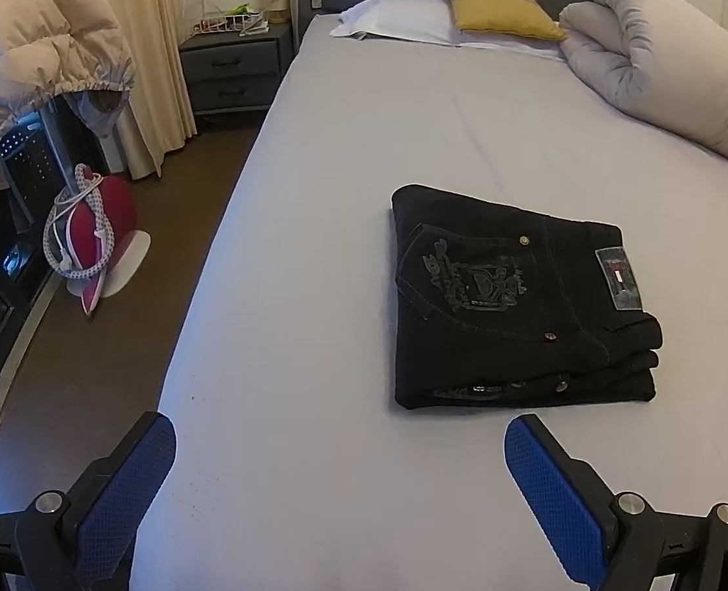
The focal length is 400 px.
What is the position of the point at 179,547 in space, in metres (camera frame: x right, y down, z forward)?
(-0.098, 0.136, 0.173)

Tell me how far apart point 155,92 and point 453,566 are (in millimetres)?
1820

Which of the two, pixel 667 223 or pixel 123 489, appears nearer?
pixel 123 489

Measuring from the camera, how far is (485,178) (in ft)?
1.57

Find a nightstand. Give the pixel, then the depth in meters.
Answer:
(233,70), 1.554 meters

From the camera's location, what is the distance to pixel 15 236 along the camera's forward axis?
103.7cm

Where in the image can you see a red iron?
(91, 234)

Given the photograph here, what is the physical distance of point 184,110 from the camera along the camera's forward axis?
1.61 meters

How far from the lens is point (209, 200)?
1473mm

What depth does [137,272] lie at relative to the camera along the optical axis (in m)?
1.21

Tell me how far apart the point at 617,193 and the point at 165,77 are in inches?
67.40

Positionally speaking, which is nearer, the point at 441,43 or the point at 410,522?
the point at 410,522

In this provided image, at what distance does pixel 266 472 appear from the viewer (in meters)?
0.21

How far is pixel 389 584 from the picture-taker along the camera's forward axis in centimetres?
16.8

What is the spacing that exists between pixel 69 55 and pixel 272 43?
1002mm

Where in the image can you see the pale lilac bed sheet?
(352, 174)

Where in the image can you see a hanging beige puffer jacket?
(25, 44)

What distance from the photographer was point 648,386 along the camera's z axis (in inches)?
9.83

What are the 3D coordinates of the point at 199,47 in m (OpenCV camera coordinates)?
(-0.721, -1.128, 1.482)

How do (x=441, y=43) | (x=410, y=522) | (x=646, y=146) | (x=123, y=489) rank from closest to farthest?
(x=123, y=489), (x=410, y=522), (x=646, y=146), (x=441, y=43)

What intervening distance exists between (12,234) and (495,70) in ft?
5.30
